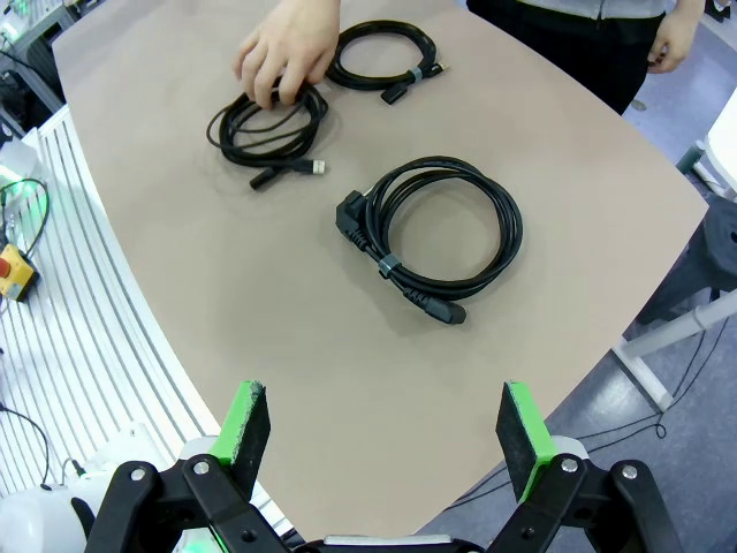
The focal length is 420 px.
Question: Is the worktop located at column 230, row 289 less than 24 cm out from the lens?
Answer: No.

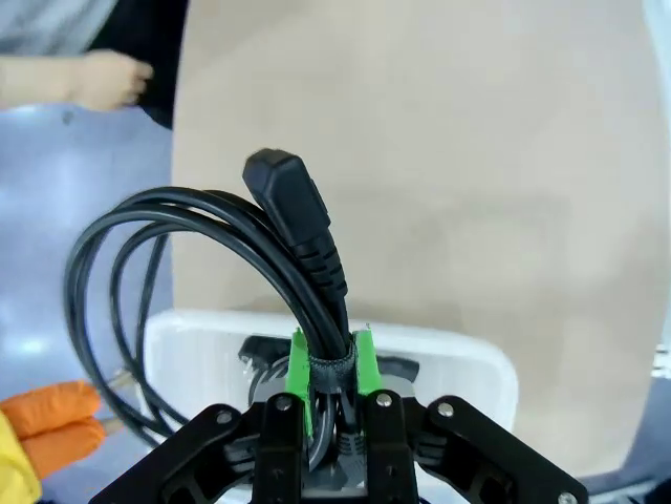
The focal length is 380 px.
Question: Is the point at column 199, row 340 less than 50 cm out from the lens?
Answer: Yes.

